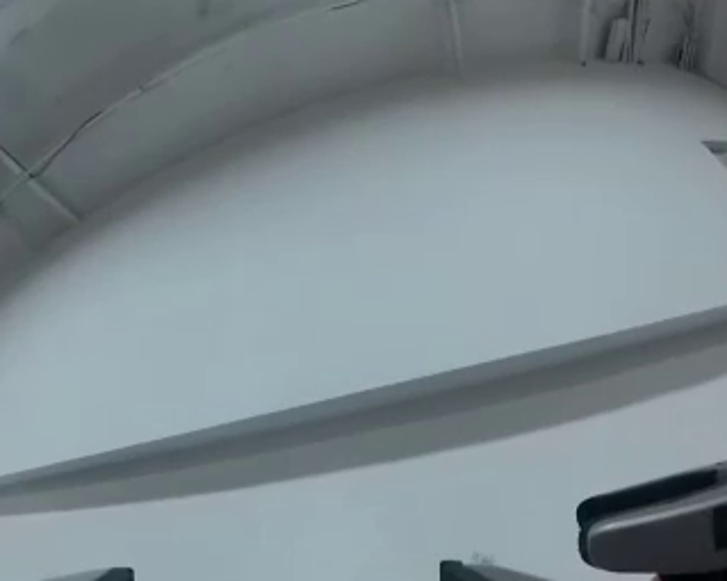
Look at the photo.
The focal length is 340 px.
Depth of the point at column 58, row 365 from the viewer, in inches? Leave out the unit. 41.7
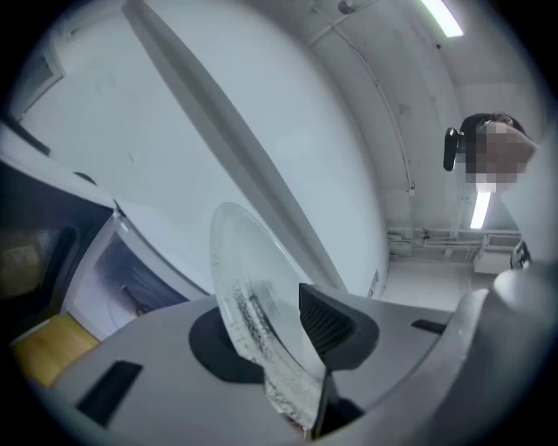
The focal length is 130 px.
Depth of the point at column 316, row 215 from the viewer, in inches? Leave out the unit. 31.5
